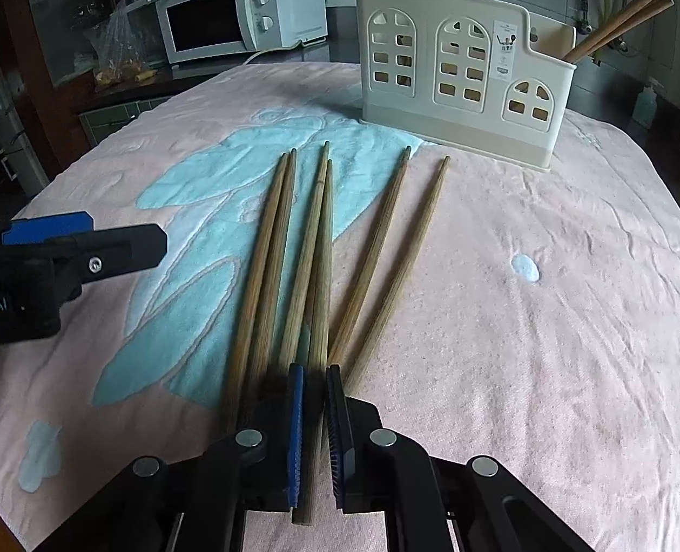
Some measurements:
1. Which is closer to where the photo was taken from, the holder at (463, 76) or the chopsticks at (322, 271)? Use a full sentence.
When the holder at (463, 76) and the chopsticks at (322, 271) are compared by distance to the camera, the closer is the chopsticks.
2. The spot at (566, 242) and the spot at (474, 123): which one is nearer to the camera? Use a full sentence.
Between the spot at (566, 242) and the spot at (474, 123), the one more in the foreground is the spot at (566, 242).
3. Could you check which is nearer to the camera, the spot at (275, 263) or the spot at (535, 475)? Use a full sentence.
Of the spot at (275, 263) and the spot at (535, 475), nearest the camera position is the spot at (535, 475).
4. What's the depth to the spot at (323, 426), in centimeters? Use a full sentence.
The camera sees the spot at (323, 426) at a depth of 11.8 cm.
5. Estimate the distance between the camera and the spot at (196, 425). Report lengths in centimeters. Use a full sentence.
In camera coordinates, the spot at (196, 425) has a depth of 12.1 cm.
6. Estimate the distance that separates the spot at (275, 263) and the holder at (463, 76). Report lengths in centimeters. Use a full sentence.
A string stretched from the spot at (275, 263) to the holder at (463, 76) would measure 21.8 cm.
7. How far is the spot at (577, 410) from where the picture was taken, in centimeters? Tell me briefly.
The spot at (577, 410) sits 11.8 cm from the camera.
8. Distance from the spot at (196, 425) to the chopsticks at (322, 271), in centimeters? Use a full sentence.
Measured in 3D, the distance from the chopsticks at (322, 271) to the spot at (196, 425) is 9.9 cm.
